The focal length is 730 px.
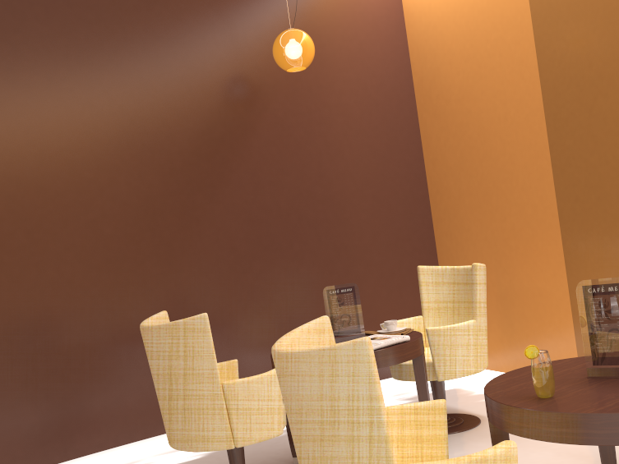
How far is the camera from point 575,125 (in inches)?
179

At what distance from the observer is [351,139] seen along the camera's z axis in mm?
5923

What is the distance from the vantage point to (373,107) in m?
6.03

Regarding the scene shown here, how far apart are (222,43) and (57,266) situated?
206cm

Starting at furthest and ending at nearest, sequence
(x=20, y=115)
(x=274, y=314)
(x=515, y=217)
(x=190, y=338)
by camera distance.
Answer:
(x=274, y=314) > (x=515, y=217) > (x=20, y=115) > (x=190, y=338)

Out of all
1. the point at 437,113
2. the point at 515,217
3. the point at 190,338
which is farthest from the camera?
the point at 437,113

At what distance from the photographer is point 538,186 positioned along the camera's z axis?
492 centimetres

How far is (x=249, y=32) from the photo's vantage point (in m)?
5.63

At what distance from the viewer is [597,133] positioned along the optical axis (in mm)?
4385

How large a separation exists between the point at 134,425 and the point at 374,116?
306 centimetres

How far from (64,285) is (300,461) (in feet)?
10.3

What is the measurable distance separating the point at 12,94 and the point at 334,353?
3.69 meters

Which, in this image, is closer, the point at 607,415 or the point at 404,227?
the point at 607,415

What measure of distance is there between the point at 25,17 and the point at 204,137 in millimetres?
1415

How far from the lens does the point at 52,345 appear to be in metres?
4.69

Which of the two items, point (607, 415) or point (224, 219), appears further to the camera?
point (224, 219)

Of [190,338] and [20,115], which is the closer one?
[190,338]

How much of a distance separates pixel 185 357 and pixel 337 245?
2551mm

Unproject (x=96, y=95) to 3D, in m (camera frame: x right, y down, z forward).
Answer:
(-1.46, -0.93, 5.02)

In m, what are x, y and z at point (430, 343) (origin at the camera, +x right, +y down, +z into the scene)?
(0.72, 0.67, 4.32)

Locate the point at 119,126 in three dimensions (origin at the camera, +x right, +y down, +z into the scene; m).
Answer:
(-1.32, -0.73, 5.09)

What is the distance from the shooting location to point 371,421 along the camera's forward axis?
5.94 feet

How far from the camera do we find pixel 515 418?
224 cm
